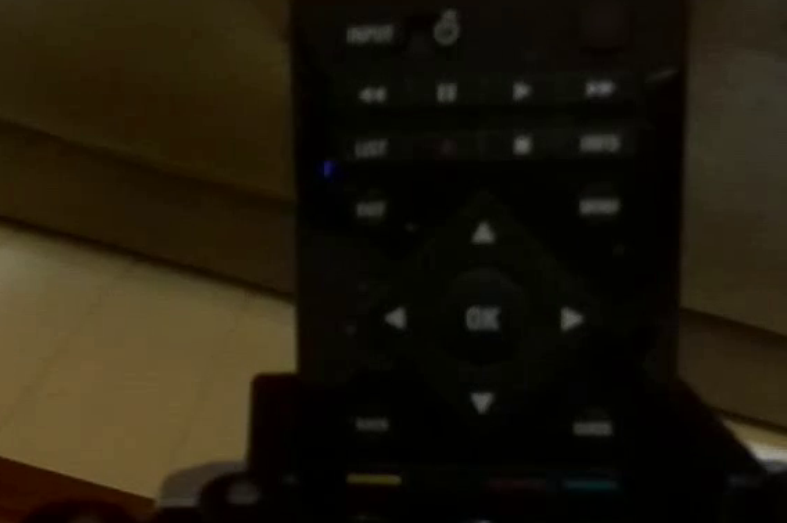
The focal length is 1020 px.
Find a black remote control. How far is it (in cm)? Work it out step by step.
Location: (430, 413)
Opposite edges: (298, 298), (676, 298)
Apparent size = 676 - 298 = 378 px
Physical size ≈ 5.4 cm
Depth = focal length * physical size / apparent size = 1020 * 5.4 / 378 = 14.6 cm
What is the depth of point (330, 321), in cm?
14.9
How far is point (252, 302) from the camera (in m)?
0.669
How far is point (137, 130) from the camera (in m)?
0.630
